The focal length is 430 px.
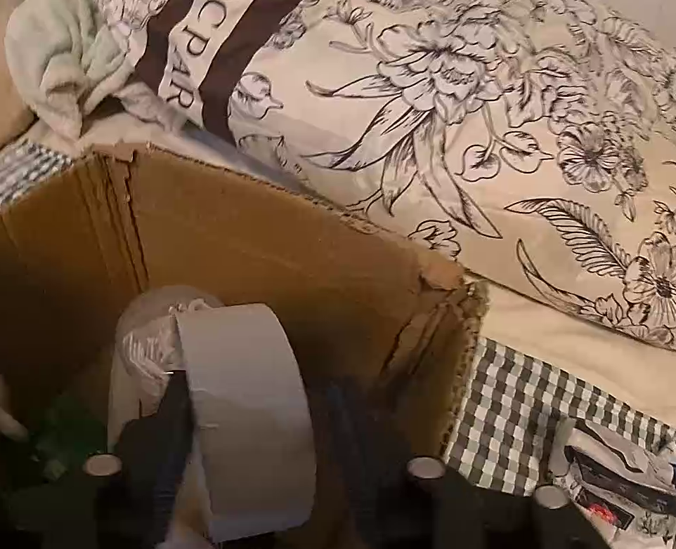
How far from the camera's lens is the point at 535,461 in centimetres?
28.2

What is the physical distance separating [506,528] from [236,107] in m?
0.376

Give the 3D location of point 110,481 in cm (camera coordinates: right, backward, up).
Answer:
(-4.0, -6.5, -3.9)

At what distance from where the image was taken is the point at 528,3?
0.414m

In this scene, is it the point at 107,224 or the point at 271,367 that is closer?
the point at 271,367

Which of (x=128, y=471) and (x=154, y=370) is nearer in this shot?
(x=128, y=471)

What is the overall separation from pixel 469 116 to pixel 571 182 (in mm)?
106

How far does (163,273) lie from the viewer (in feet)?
0.919

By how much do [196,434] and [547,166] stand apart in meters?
0.345

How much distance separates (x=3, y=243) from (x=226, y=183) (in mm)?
124

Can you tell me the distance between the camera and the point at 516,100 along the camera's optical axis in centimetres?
34.5

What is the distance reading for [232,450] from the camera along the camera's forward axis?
0.338ft

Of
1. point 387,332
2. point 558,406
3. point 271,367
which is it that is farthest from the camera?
point 558,406

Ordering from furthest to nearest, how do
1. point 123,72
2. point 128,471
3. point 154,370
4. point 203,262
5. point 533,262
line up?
point 123,72 → point 533,262 → point 203,262 → point 154,370 → point 128,471

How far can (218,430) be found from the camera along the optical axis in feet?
0.336

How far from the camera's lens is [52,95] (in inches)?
17.13

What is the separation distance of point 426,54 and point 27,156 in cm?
47.4

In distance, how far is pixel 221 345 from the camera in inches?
4.54

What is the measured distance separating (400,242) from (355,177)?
0.191 metres

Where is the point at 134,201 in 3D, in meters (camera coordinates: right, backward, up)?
(-0.125, -0.246, 0.046)

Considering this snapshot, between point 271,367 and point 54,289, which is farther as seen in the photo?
point 54,289

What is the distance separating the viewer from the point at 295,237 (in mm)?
211

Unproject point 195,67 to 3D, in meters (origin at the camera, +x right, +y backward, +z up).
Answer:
(-0.128, -0.361, 0.198)
